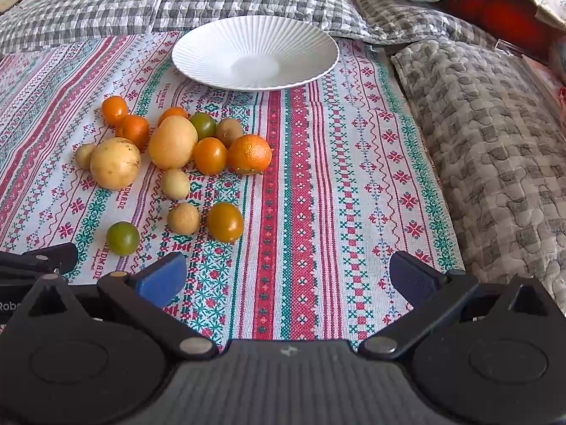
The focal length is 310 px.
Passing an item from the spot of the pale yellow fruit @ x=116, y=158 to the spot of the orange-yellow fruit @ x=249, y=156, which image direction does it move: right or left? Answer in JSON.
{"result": "right"}
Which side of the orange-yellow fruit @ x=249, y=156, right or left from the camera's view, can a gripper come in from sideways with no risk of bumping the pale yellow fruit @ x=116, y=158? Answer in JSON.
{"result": "right"}
